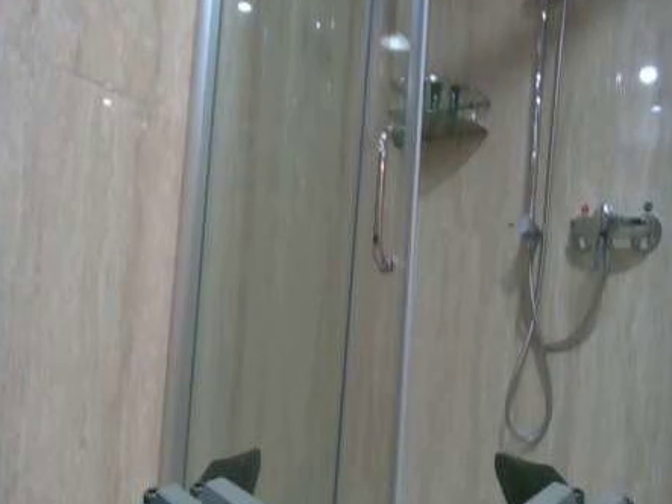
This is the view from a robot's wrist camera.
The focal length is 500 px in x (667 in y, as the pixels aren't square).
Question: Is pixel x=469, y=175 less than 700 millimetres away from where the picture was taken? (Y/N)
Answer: N.

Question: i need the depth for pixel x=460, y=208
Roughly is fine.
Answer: Pixel x=460, y=208 sits about 1447 millimetres away.

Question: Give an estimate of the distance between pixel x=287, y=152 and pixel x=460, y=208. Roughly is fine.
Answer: They're about 758 millimetres apart.

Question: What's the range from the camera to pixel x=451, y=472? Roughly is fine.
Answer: I'd say 1361 millimetres.

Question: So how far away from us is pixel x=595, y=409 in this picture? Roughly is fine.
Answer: Close to 1169 millimetres.

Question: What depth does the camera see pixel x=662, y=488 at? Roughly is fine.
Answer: Approximately 1063 millimetres.

